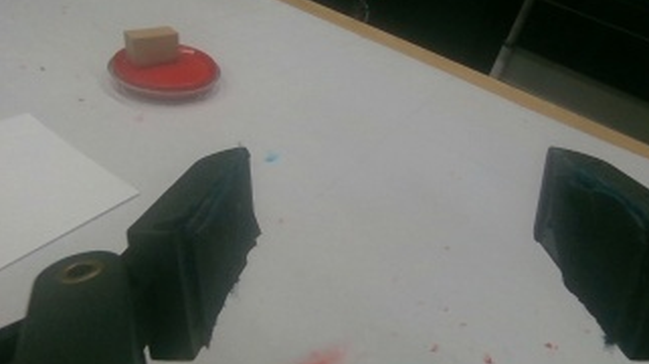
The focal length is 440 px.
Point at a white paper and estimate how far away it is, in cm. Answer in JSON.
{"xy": [21, 189], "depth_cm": 22.9}
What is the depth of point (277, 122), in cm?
33.6
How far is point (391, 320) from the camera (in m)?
0.217
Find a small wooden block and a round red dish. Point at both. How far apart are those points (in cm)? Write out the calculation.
Small wooden block: at (152, 43), depth ≈ 32.1 cm
Round red dish: at (180, 77), depth ≈ 32.7 cm
Gap in the image plane ≈ 3.0 cm
Depth gap = 32.7 − 32.1 = 0.6 cm
Straight-line distance = √(gap in the image plane² + depth gap²) = √(3.0² + 0.6²) = 3.1 cm
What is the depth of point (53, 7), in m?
0.401
